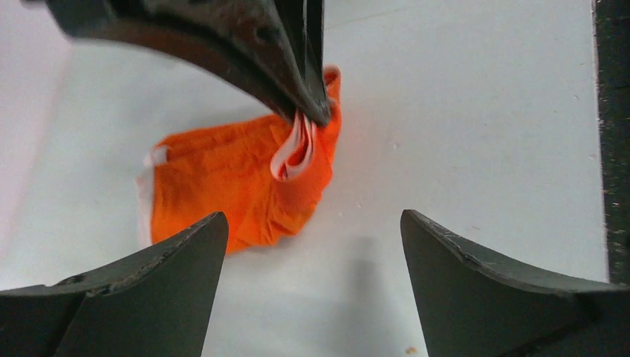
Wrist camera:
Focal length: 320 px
(1) which one is more distant pixel column 18, row 116 or pixel column 405, row 192
Solution: pixel column 18, row 116
(2) From this vantage point, how far off is pixel column 605, row 275 in mm?
Solution: 131
(3) What's the camera's distance to pixel column 117, row 112 in mm?
Solution: 415
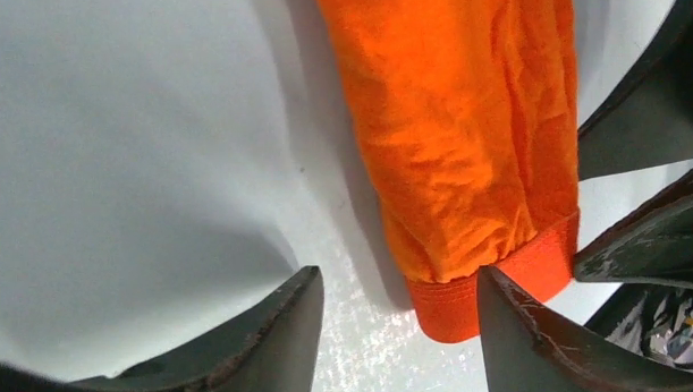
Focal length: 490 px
(4) which one is more distant pixel column 549, row 221 or pixel column 495, row 274
Solution: pixel column 549, row 221
(5) From this vantage point, how far off is pixel column 608, row 172 in mm?
Solution: 223
(6) What's the camera's distance to pixel column 229, row 211 in mm?
Solution: 137
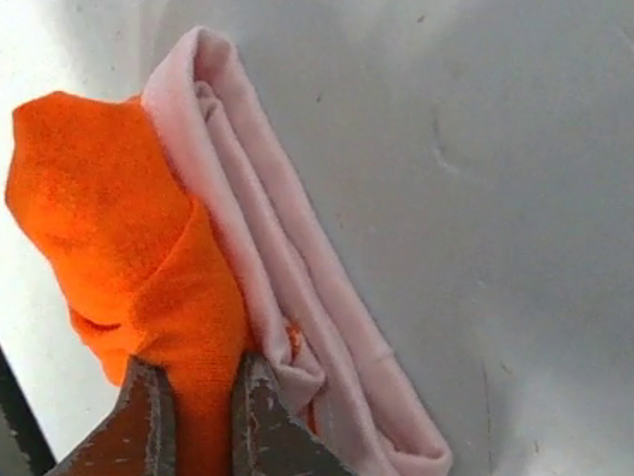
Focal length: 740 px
(7) which one is more distant pixel column 598, row 176 or pixel column 440, row 320
Solution: pixel column 440, row 320
(8) From this vantage point, how far off is pixel column 213, row 409 in mm?
Solution: 110
(9) What's the camera's distance to pixel column 90, row 114 in mm?
Solution: 137
